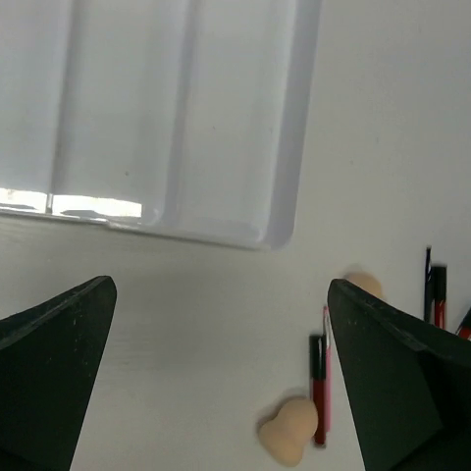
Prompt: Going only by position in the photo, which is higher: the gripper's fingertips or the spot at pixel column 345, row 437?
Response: the gripper's fingertips

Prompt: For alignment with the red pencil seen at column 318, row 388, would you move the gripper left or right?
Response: right

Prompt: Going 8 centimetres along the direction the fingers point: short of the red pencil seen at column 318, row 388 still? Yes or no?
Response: no

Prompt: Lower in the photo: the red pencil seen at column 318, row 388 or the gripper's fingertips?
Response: the red pencil seen at column 318, row 388

